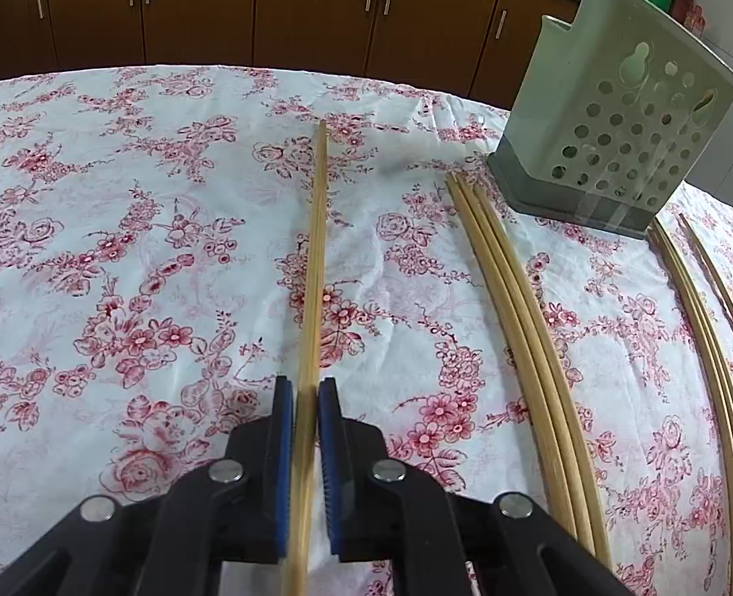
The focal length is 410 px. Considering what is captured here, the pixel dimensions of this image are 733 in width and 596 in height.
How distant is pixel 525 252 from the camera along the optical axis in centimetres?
19.4

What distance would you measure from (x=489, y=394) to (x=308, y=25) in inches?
49.42

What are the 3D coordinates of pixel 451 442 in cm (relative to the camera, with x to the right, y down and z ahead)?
(2.8, 4.6, 12.6)

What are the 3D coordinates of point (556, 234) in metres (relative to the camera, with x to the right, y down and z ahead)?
(0.108, -0.035, 0.214)

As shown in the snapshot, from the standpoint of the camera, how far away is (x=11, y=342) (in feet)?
0.346

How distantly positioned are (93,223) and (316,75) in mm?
206

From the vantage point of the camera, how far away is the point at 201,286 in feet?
0.463

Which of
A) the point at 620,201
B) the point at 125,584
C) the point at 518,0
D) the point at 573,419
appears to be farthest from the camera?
the point at 518,0

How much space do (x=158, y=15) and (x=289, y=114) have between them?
1.176 metres

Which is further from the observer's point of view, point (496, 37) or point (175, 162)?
point (496, 37)

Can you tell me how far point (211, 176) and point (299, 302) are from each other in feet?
0.276

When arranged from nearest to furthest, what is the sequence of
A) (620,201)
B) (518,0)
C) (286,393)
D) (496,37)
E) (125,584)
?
(125,584)
(286,393)
(620,201)
(518,0)
(496,37)

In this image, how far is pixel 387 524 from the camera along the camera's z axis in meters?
0.071

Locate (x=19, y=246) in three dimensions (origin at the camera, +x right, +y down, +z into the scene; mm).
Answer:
(-147, -22, 130)

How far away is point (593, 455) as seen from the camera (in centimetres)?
13.3

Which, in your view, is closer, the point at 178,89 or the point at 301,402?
the point at 301,402

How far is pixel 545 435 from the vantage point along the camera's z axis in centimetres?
13.1

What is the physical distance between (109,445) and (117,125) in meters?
0.190

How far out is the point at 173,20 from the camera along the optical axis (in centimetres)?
95.3

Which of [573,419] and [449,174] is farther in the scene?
[449,174]

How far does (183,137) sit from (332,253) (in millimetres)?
114

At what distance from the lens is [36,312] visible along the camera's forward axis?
11.6 centimetres

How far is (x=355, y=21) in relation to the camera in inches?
41.04
